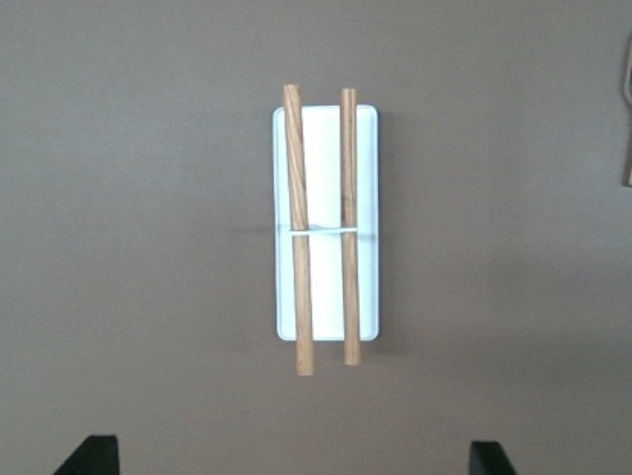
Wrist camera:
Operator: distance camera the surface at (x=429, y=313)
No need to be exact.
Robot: The range from the camera to the surface at (x=429, y=313) is 62 cm.
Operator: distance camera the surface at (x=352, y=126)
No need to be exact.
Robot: The range from the camera to the surface at (x=352, y=126) is 51 cm.
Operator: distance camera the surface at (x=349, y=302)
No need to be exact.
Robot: The range from the camera to the surface at (x=349, y=302) is 56 cm.
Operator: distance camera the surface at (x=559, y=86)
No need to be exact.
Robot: The range from the camera to the surface at (x=559, y=86) is 59 cm.
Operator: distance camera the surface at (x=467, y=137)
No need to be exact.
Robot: The range from the camera to the surface at (x=467, y=137) is 60 cm.
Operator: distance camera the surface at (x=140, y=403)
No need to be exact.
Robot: The range from the camera to the surface at (x=140, y=403) is 65 cm.
